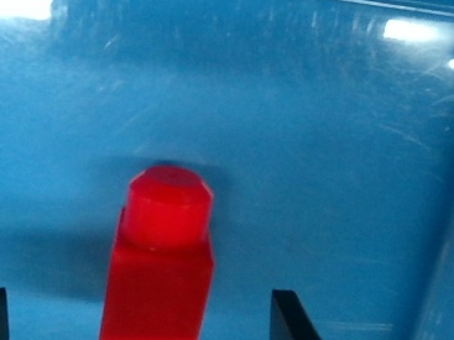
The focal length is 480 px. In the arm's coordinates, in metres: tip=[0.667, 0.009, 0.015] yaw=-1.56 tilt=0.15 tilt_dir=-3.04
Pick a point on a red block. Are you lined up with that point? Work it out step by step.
Red block: at (158, 266)
Spot straight below the gripper: (138, 321)
Offset right in the picture ≈ 0.007 m
Offset up in the picture ≈ 0.027 m
Picture right, in the arm's axes = (cos(yaw), sin(yaw)) = (cos(-1.56), sin(-1.56)) = (0.011, -1.000)
Picture up, in the arm's axes = (-sin(yaw), cos(yaw)) = (1.000, 0.011)
Move = offset right * picture right + offset up * picture up = 0.007 * (0.011, -1.000) + 0.027 * (1.000, 0.011) = (0.027, -0.007) m
Goal = tip + move = (0.667, 0.009) + (0.027, -0.007) = (0.694, 0.002) m
Length of the move = sqrt(0.027^2 + (-0.007)^2) = 0.028 m
Lined up (within 0.02 m)? 0.028 >= 0.02, so no
